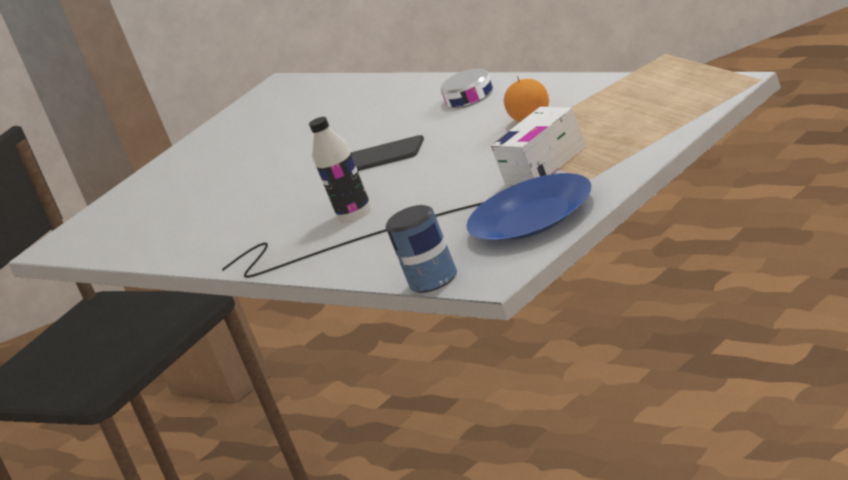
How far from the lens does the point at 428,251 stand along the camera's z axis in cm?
397.5

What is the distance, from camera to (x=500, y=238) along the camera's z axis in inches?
158.53

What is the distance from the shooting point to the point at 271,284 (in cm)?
423.9

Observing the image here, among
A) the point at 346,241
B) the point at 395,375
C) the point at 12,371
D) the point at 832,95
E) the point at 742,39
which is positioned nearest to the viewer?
the point at 346,241

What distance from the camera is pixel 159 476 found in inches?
229.96

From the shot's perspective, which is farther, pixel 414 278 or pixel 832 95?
pixel 832 95

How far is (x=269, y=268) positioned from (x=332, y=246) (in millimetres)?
107

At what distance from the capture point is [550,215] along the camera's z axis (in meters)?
4.08

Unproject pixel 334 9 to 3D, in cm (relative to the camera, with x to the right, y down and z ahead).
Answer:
(-21.6, -55.6, 665.3)

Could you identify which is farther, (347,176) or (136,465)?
(136,465)

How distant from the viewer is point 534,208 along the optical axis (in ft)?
13.54

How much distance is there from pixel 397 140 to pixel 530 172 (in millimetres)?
426

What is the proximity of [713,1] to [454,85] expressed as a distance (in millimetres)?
2278

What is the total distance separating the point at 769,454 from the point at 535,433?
568 mm

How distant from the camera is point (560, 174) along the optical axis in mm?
4161

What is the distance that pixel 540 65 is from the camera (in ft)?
22.24

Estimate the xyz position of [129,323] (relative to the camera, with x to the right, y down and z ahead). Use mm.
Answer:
(-577, 164, 5409)
